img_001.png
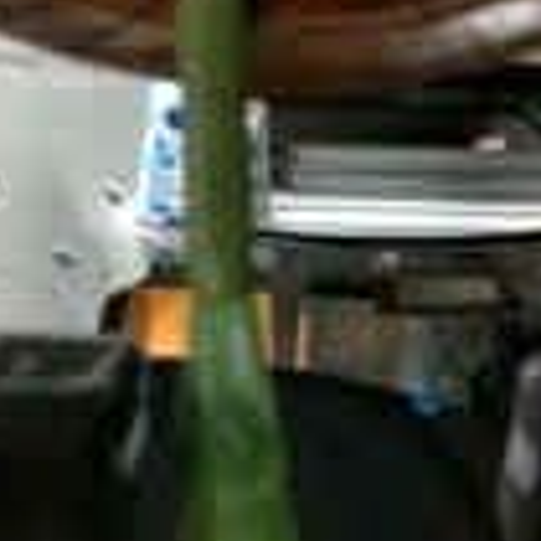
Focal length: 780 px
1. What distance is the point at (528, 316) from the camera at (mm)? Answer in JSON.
{"result_mm": 2033}
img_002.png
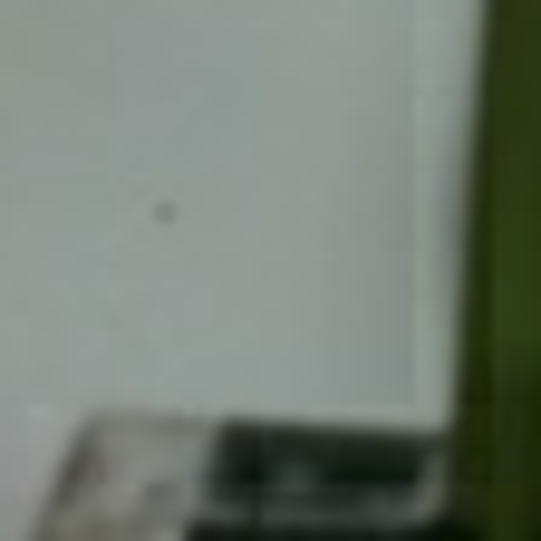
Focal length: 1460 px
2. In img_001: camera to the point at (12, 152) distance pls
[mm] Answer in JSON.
{"result_mm": 361}
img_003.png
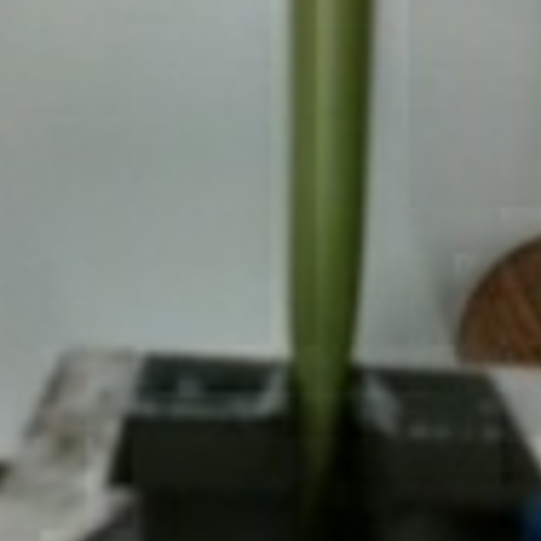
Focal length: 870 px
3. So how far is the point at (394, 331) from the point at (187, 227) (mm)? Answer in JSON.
{"result_mm": 89}
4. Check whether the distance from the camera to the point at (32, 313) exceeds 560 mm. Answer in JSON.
{"result": false}
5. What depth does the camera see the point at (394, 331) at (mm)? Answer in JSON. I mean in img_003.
{"result_mm": 337}
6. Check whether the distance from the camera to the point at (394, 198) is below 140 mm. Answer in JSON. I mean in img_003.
{"result": false}
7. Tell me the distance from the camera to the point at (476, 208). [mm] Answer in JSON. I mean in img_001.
{"result_mm": 561}
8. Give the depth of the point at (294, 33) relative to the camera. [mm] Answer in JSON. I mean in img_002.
{"result_mm": 356}
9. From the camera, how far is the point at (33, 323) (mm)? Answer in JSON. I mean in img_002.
{"result_mm": 389}
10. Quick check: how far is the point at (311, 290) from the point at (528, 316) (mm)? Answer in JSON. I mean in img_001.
{"result_mm": 583}
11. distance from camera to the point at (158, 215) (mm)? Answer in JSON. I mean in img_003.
{"result_mm": 325}
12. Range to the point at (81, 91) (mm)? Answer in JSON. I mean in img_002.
{"result_mm": 365}
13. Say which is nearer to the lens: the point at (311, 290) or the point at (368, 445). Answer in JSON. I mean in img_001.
{"result": "point at (368, 445)"}
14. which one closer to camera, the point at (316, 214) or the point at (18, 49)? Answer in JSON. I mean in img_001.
{"result": "point at (18, 49)"}
